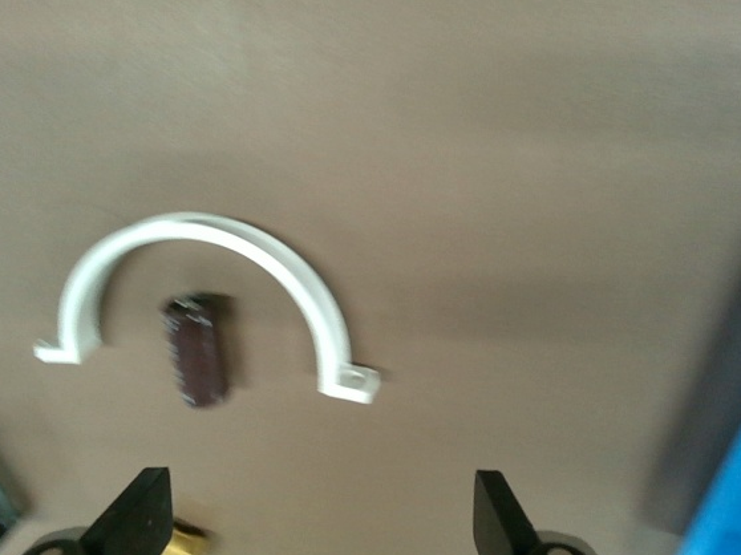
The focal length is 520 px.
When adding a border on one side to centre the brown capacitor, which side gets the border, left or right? left
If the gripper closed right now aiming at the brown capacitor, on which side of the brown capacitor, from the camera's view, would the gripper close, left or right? right
